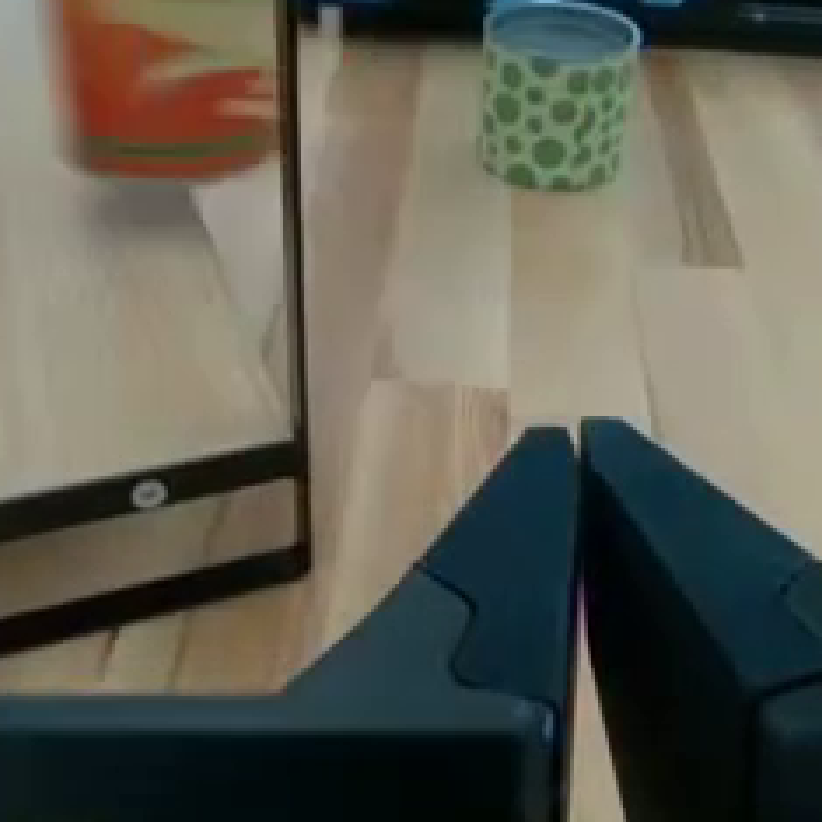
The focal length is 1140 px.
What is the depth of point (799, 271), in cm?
42.3
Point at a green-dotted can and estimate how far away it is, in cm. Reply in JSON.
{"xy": [561, 99], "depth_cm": 44.1}
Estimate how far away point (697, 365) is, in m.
0.373
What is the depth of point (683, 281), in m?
0.412
